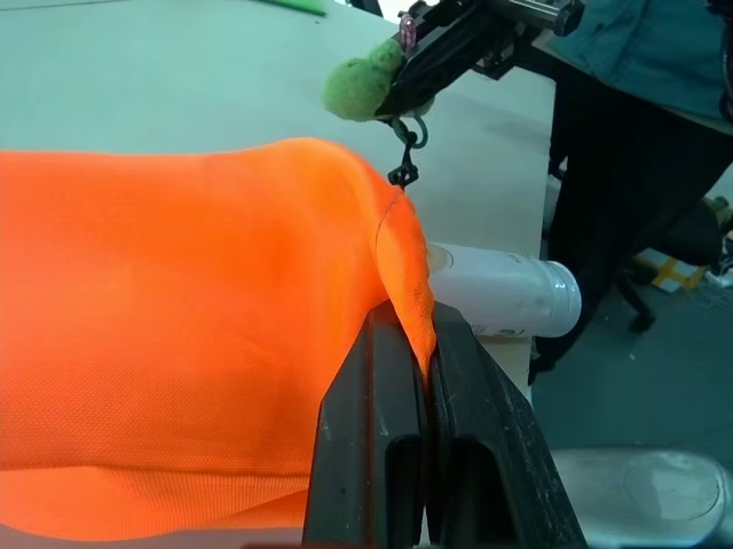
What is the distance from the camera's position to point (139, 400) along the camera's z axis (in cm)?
9.2

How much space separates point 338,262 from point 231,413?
0.126 ft

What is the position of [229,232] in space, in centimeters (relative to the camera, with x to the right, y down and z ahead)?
(-3.4, -1.2, 11.4)

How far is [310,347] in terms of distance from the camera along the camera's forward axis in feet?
0.326

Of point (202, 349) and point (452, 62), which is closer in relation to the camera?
point (202, 349)

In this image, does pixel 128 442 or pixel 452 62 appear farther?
pixel 452 62

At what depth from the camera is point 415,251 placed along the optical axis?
0.266 feet

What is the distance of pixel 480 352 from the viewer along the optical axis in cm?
7.1

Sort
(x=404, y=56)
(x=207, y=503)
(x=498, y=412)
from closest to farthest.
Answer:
(x=498, y=412) < (x=207, y=503) < (x=404, y=56)

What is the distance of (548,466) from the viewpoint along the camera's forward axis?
0.194ft

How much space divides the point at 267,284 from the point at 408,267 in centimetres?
4.2

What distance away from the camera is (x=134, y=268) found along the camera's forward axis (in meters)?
0.107

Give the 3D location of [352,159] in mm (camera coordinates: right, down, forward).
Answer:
(-3, -27, 101)

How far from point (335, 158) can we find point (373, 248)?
3.1 centimetres

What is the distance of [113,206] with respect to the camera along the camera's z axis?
0.366ft

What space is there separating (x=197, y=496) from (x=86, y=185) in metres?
0.081

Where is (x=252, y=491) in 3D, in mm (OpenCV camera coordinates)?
(-22, 41, 88)

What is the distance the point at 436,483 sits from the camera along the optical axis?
0.064m

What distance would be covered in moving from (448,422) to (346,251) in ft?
0.154

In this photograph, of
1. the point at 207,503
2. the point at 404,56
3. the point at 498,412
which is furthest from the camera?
the point at 404,56

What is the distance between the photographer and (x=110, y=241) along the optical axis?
10.8 cm

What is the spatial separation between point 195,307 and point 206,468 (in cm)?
3.5

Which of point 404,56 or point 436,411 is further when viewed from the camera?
point 404,56
